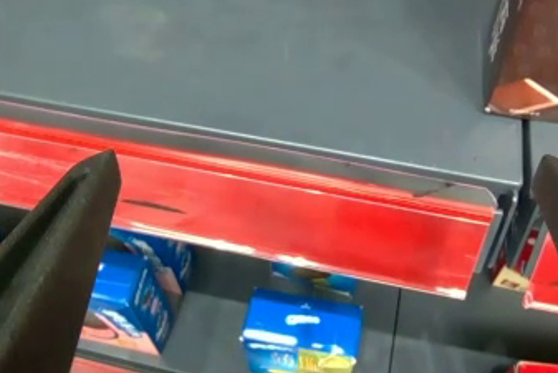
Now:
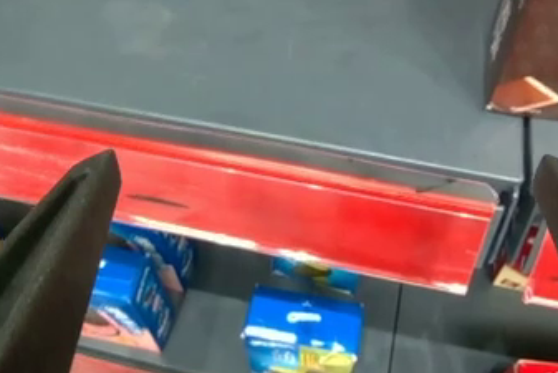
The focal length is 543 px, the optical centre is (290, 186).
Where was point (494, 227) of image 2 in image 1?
[493, 231]
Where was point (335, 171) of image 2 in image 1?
[332, 175]
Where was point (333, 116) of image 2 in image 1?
[330, 119]
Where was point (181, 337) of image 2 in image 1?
[180, 339]
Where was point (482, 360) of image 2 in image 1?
[483, 361]
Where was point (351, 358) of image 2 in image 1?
[351, 361]
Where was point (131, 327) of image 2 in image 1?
[130, 330]
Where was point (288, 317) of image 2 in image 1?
[287, 320]
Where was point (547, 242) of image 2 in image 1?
[547, 245]
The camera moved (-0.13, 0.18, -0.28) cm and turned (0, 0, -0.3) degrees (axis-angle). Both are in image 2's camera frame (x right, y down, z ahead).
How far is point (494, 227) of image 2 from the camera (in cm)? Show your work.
In image 1: (493, 231)
Lens distortion: small
Without the rotation = (493, 231) rotated by (0, 0, 0.3) degrees = (493, 232)
Parallax in y = 232 − 227 = 5 px, too small to triangulate
Depth by eye ≈ 19.5 cm
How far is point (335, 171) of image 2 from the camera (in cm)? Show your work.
In image 1: (332, 175)
Lens distortion: small
Without the rotation = (332, 175) rotated by (0, 0, 0.3) degrees = (332, 175)
Parallax in y = 175 − 171 = 4 px, too small to triangulate
Depth by eye ≈ 19.7 cm
